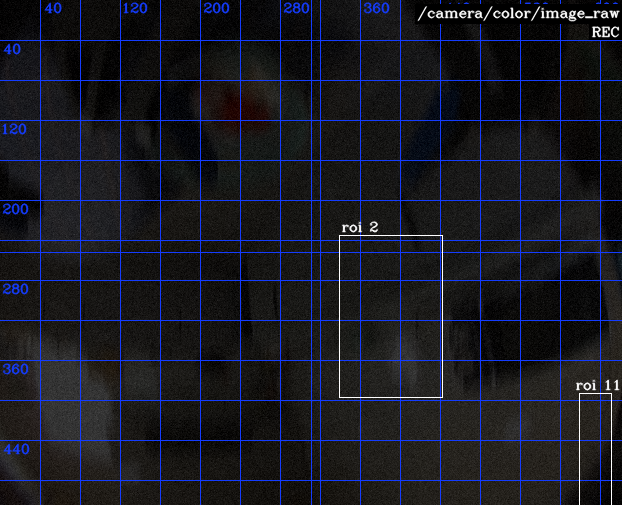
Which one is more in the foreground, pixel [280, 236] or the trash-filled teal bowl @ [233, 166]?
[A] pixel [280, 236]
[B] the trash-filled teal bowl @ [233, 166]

[B]

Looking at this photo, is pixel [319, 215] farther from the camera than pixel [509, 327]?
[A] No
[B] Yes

[B]

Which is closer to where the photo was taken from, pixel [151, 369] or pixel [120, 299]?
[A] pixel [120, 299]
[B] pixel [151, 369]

[A]

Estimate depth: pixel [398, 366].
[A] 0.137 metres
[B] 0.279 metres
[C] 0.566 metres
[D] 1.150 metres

[D]

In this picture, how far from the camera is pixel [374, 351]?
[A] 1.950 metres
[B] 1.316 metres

[B]

